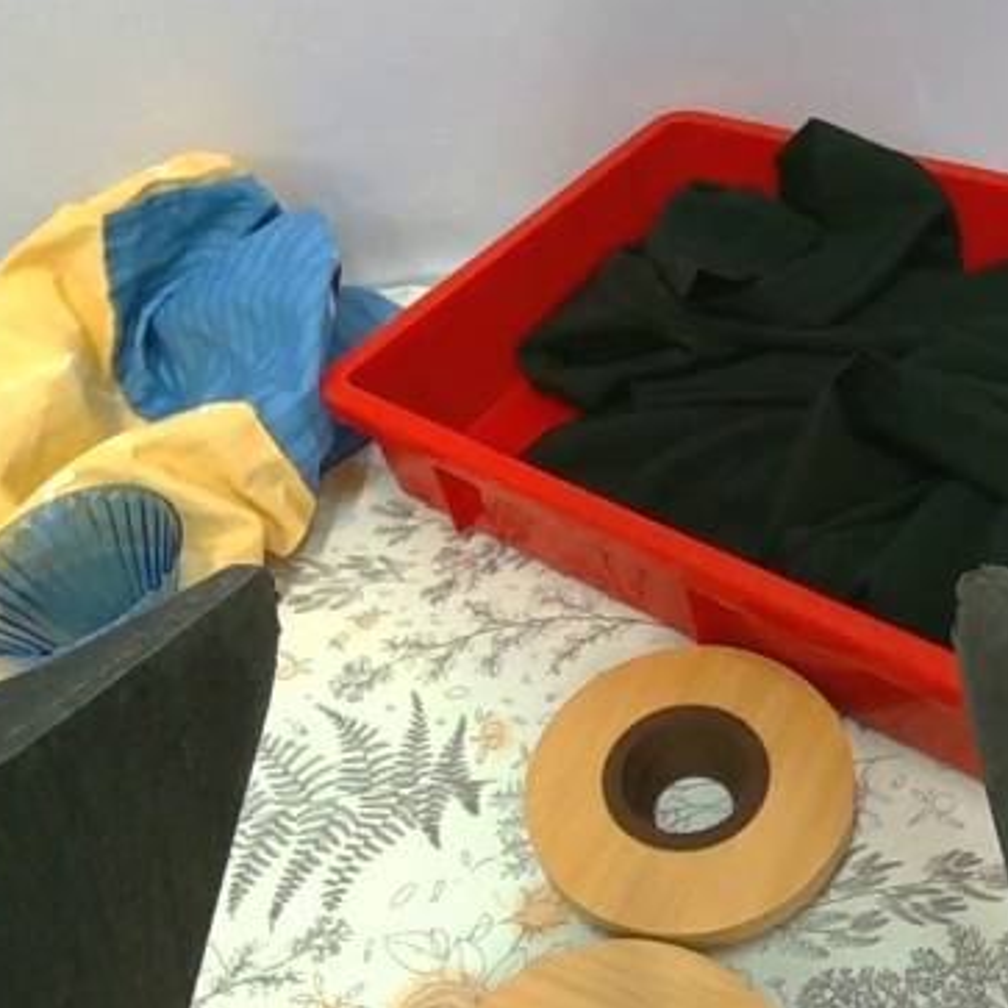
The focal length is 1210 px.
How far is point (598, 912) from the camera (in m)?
0.40
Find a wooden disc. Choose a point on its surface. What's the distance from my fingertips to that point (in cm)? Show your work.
Where the fingertips would meet: pixel (613, 598), depth ≈ 14.9 cm
Wooden disc: pixel (701, 712), depth ≈ 45.3 cm
Ahead = object depth - fingertip depth = 45.3 - 14.9 = 30.4 cm
Right of the fingertips ≈ 3.1 cm
Down from the fingertips ≈ 8.0 cm
Total distance = sqrt(ahead^2 + right^2 + down^2) = sqrt(30.4^2 + 3.1^2 + 8.0^2) = 31.6 cm
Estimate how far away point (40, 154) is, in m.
0.74
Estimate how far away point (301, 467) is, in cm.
55.7
